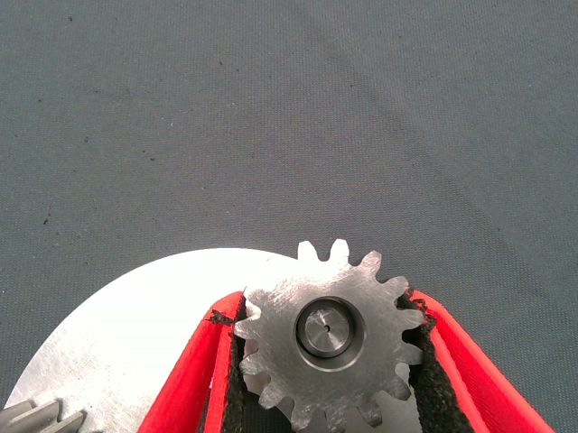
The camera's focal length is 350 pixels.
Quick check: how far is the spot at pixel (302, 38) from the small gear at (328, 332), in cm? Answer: 11.4 centimeters.
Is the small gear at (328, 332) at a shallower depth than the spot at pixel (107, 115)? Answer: Yes.
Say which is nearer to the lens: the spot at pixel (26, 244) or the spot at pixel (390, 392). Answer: The spot at pixel (390, 392).
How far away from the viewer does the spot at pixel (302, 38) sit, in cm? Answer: 13.8 centimeters.
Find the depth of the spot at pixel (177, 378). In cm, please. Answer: 6.4 centimeters.
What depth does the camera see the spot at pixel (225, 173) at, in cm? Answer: 12.7 centimeters.
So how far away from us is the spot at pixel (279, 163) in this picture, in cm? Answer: 12.9 centimeters.
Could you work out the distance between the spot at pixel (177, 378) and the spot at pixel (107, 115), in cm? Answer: 10.4 centimeters.
